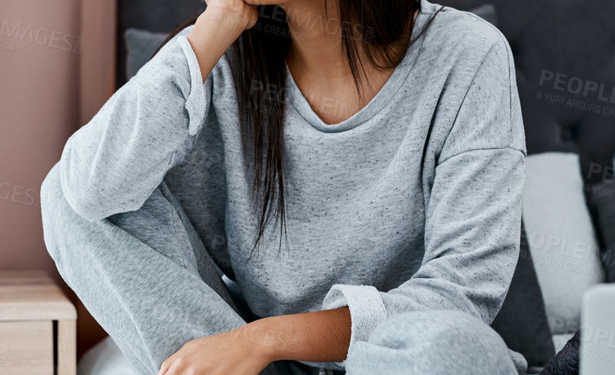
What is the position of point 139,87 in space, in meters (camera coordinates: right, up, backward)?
(-0.20, 0.12, -1.28)

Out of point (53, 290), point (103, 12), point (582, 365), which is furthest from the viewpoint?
point (103, 12)

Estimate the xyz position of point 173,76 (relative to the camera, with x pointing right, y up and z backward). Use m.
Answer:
(-0.16, 0.13, -1.28)

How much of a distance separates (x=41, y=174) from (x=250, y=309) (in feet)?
3.01

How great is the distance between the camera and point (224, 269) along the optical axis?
1460 millimetres

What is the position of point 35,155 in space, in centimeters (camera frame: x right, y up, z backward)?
(-56, 7, -219)

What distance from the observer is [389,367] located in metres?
0.99

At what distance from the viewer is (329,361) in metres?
1.23

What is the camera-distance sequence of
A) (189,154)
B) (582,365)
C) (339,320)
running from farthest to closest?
(189,154)
(339,320)
(582,365)

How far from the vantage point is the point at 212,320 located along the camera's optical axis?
4.04ft

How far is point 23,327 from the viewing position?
5.47 ft

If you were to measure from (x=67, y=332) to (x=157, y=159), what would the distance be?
1.77 ft

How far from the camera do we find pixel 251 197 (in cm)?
138

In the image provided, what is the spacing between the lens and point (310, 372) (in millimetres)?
1324

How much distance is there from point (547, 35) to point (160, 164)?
49.8 inches

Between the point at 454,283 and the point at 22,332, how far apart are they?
77 cm

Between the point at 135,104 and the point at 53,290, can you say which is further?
the point at 53,290

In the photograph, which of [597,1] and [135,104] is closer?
[135,104]

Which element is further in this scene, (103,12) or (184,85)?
(103,12)

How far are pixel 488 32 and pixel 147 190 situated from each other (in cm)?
49

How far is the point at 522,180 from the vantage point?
4.32ft

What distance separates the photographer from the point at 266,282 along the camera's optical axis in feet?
4.46

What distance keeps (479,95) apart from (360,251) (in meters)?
0.24
